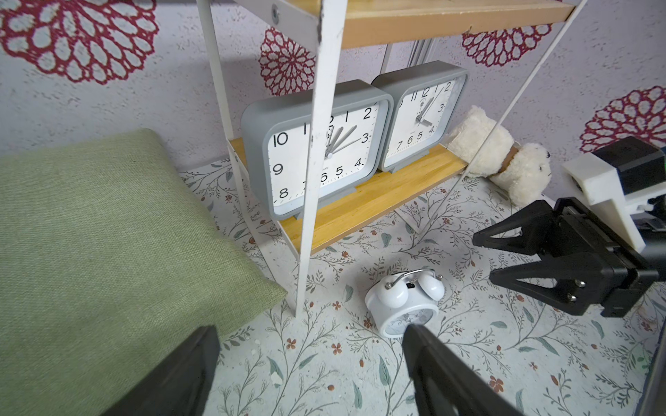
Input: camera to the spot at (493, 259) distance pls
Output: about 43.7 cm
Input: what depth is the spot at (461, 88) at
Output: about 29.9 cm
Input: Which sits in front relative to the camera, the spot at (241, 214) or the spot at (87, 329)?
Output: the spot at (87, 329)
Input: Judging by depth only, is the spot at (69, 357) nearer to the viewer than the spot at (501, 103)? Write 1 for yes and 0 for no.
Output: 1
